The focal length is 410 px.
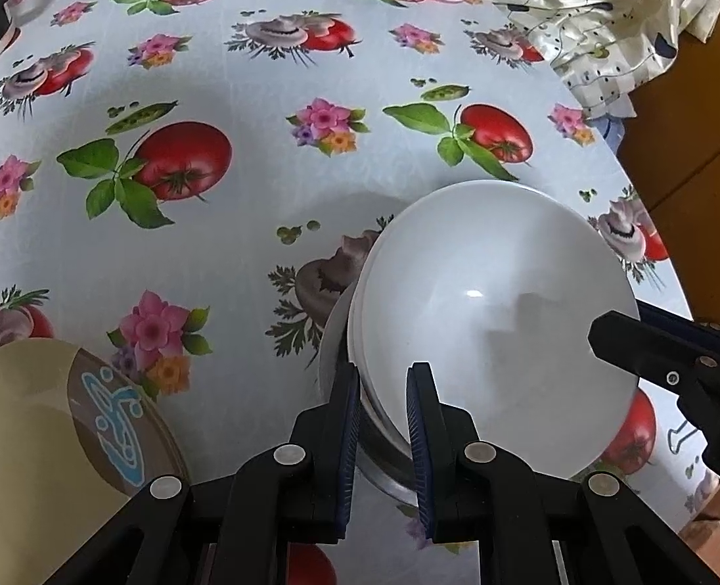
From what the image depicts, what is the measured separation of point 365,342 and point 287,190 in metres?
0.150

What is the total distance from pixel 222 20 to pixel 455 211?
314 mm

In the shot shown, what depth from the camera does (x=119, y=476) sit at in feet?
0.466

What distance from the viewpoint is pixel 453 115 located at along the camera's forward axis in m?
0.300

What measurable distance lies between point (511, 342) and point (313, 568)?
14.6 centimetres

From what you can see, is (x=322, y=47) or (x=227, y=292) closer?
(x=227, y=292)

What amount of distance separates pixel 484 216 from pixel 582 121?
0.946 ft

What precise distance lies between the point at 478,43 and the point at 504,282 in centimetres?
33.3

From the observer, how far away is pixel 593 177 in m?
0.313

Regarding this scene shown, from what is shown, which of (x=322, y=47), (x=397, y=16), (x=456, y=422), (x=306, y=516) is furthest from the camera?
(x=397, y=16)

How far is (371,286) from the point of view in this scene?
0.130m

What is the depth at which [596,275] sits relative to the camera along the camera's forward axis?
5.88 inches

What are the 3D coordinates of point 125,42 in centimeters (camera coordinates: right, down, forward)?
(-21.6, -22.1, 26.8)

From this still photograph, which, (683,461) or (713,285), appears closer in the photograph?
(683,461)

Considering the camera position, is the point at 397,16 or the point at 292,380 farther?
the point at 397,16

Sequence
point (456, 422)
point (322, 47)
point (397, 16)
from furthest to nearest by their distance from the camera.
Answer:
point (397, 16)
point (322, 47)
point (456, 422)

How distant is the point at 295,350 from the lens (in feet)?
0.678

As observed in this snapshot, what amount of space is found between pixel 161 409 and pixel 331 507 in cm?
14.5

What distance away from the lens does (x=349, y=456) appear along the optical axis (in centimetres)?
8.6

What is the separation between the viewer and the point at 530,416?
15.2cm

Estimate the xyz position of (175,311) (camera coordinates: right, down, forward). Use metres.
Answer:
(-0.098, 0.011, 0.200)

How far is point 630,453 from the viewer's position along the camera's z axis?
0.721ft

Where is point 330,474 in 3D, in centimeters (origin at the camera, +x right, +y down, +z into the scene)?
(-0.6, 3.8, 7.8)
